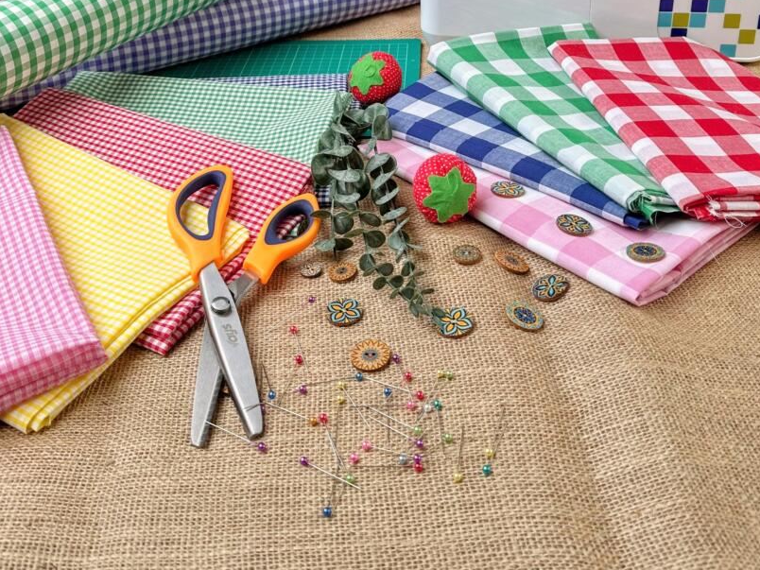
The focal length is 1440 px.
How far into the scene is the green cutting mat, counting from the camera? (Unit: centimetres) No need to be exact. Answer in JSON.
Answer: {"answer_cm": 131}
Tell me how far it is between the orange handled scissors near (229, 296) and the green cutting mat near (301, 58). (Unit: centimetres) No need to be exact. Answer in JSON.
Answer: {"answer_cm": 41}
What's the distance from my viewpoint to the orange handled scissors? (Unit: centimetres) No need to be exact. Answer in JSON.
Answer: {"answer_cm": 94}
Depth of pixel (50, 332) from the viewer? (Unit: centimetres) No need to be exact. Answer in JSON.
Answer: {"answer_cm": 90}
